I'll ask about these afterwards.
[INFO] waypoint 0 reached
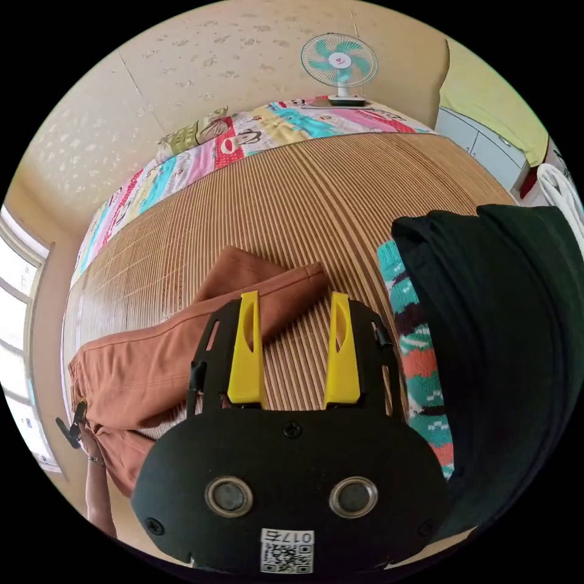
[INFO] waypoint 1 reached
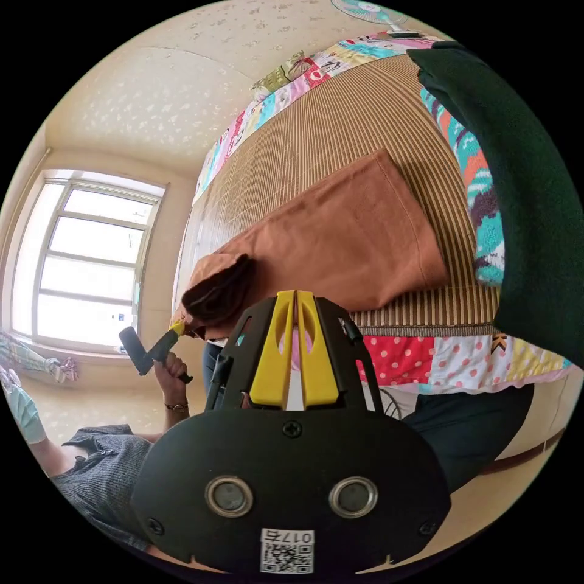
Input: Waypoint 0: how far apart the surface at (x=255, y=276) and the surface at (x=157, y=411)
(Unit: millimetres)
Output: Approx. 284 mm
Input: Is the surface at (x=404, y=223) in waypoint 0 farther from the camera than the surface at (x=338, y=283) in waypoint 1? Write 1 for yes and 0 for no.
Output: 0
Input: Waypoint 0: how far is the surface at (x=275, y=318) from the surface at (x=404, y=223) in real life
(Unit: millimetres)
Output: Approx. 190 mm
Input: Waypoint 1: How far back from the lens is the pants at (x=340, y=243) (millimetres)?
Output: Approx. 231 mm
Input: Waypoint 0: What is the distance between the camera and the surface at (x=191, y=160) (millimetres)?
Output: Approx. 513 mm
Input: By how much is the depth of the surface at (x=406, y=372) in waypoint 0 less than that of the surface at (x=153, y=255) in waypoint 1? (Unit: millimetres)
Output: 1257 mm
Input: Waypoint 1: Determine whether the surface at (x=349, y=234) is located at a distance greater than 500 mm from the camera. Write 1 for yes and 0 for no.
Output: 0
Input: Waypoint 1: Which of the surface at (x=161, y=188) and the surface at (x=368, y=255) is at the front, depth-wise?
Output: The surface at (x=368, y=255)
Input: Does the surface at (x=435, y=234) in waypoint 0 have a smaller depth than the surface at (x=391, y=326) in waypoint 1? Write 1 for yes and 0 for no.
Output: 1
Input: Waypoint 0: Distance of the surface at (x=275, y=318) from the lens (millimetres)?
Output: Approx. 197 mm
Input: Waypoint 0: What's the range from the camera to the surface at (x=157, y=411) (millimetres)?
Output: Approx. 192 mm
